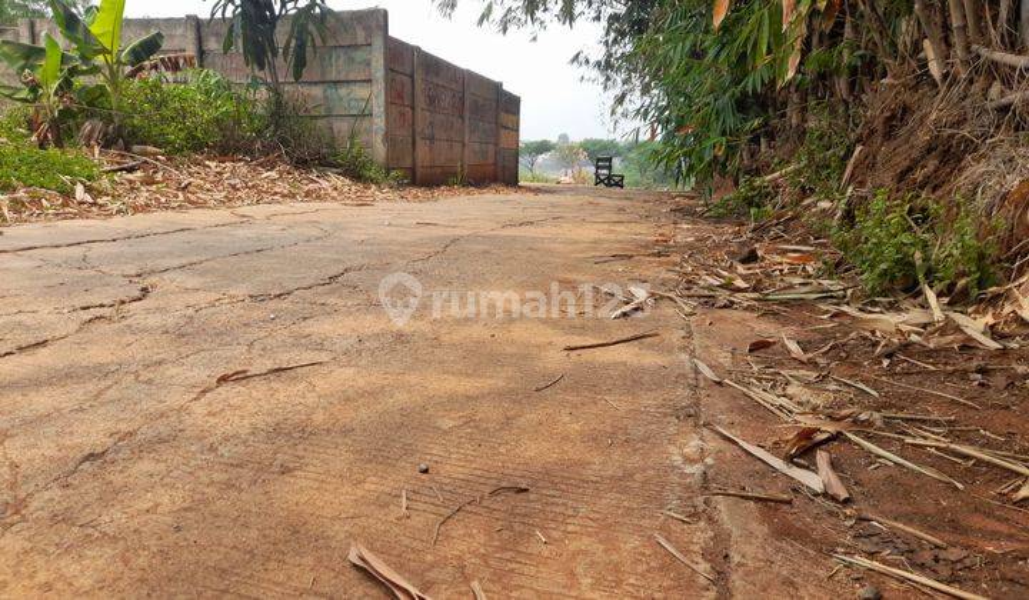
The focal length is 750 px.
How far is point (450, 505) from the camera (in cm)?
156.2
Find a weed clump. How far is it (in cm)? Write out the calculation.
Pixel: (918, 246)
Edges: (835, 233), (996, 257)
Size in the image = sqrt((996 - 835)**2 + (257 - 233)**2) = 163 px
Real size ~ 55.0 cm
Distance = focal length * real size / size in the image = 750 * 55.0 / 163 = 253.1 cm
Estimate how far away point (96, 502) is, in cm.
154.1
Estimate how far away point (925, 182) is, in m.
2.874
